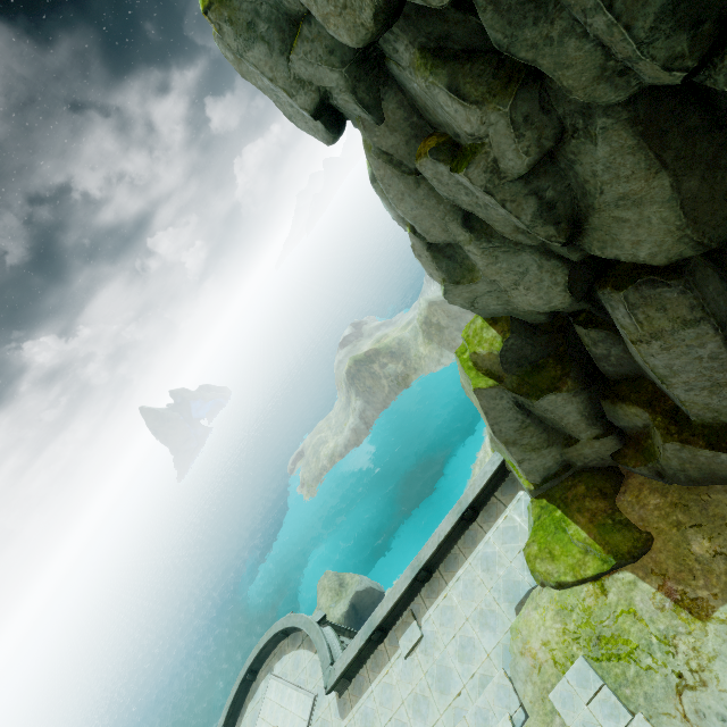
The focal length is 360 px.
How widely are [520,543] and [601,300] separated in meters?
10.2

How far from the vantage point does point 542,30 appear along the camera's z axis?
4.37 meters

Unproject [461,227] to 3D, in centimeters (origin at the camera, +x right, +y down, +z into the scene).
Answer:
(247, -341, 914)

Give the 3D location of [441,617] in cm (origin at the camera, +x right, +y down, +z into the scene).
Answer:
(340, 1110, 1589)

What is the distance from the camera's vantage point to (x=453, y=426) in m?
43.5

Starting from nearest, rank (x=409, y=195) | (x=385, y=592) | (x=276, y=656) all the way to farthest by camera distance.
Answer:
(x=409, y=195), (x=276, y=656), (x=385, y=592)

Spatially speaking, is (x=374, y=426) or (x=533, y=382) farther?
(x=374, y=426)

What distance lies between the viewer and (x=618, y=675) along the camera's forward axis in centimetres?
1002

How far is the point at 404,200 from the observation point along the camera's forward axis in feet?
30.0

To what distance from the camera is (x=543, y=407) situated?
12.5m

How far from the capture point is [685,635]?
9.43 metres

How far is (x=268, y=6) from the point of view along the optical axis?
690 centimetres

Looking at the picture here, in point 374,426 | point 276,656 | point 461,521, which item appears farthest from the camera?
point 374,426

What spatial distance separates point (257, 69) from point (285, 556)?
6160 cm

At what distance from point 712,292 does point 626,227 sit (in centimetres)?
327

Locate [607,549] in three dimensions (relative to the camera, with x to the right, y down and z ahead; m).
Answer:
(7.75, 5.91, 11.56)

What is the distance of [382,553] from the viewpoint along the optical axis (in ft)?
139

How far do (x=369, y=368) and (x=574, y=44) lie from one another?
4965cm

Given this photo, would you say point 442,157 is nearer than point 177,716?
Yes

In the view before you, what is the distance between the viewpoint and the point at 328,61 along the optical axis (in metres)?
6.93

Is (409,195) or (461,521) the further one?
(461,521)

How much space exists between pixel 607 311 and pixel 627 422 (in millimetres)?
4063

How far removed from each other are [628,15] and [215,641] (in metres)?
97.2
